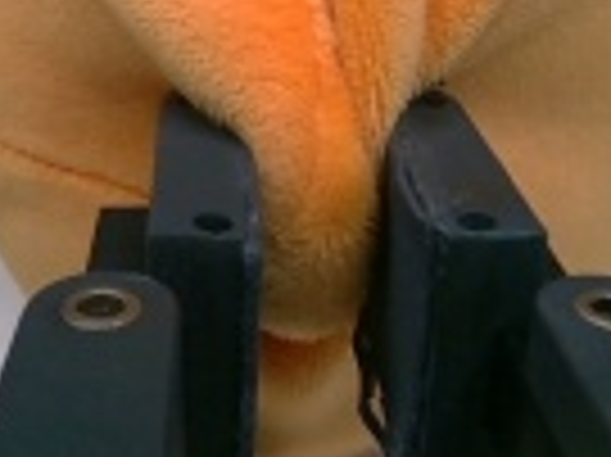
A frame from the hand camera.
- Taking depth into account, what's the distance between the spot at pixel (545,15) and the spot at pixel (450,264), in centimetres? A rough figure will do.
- I'd say 4 cm.
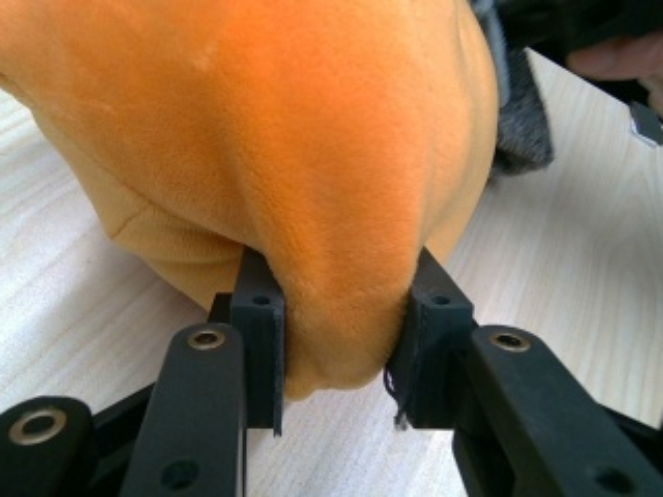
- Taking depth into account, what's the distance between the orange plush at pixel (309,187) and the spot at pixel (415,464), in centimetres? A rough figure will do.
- I'd say 11 cm.
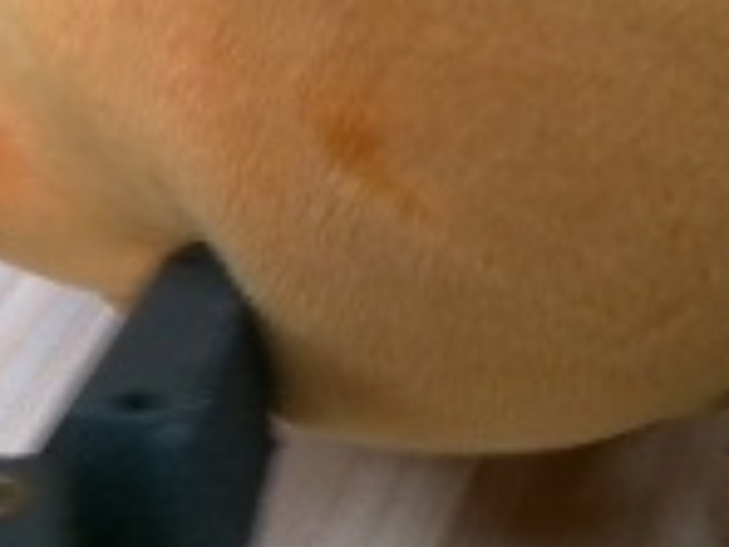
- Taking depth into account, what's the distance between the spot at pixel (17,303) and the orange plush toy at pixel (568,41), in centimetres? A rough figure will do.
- I'd say 13 cm.
